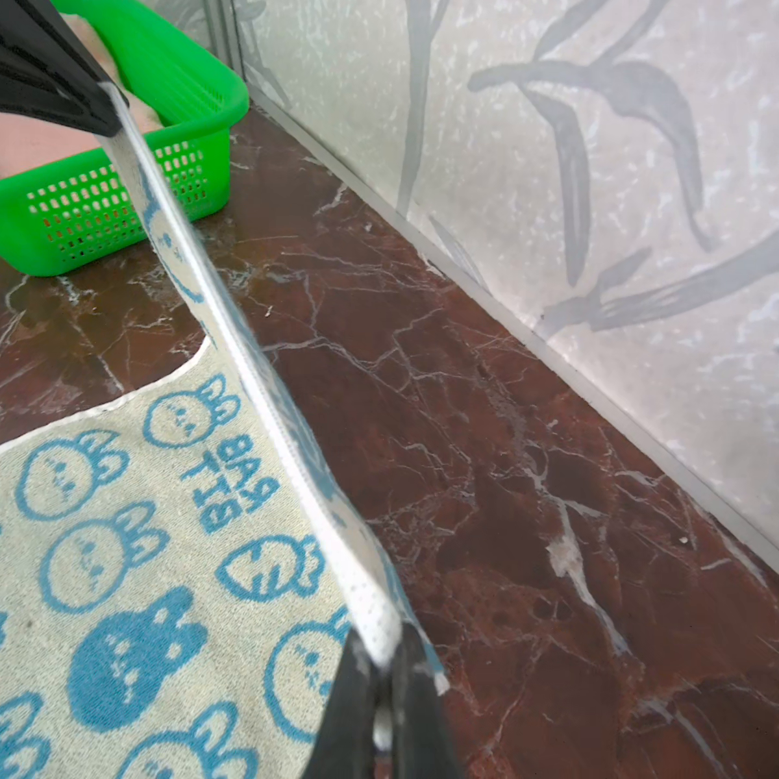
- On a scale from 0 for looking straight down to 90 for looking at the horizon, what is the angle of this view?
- 36 deg
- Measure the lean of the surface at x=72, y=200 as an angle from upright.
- 10 deg
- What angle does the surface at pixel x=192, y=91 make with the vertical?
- 12 deg
